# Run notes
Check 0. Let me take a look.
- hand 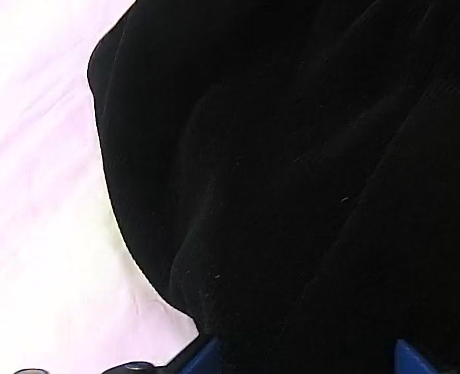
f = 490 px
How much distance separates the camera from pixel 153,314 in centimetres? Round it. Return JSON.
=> {"answer_cm": 26}
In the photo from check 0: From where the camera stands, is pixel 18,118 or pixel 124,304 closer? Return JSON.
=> {"answer": "pixel 124,304"}
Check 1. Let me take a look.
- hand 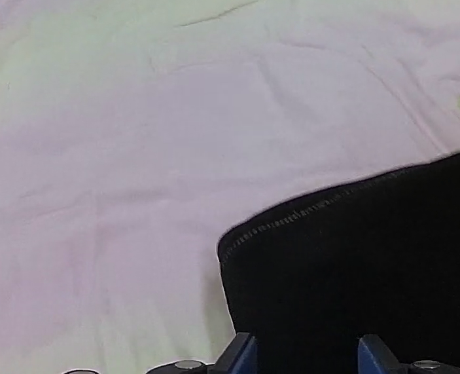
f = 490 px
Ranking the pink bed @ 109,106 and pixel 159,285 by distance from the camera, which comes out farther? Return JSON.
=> {"answer": "pink bed @ 109,106"}
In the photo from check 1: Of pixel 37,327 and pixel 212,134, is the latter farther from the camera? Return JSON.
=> {"answer": true}
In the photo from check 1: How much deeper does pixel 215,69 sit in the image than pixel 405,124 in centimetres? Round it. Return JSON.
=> {"answer_cm": 10}
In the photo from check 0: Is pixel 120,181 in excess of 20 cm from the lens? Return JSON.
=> {"answer": true}
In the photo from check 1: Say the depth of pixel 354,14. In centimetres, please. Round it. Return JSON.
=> {"answer_cm": 50}
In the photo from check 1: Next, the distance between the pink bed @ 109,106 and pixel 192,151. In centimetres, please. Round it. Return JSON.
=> {"answer_cm": 12}
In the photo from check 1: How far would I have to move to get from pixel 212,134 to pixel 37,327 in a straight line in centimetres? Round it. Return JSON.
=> {"answer_cm": 20}
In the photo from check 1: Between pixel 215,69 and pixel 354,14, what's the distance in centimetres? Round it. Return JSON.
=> {"answer_cm": 17}
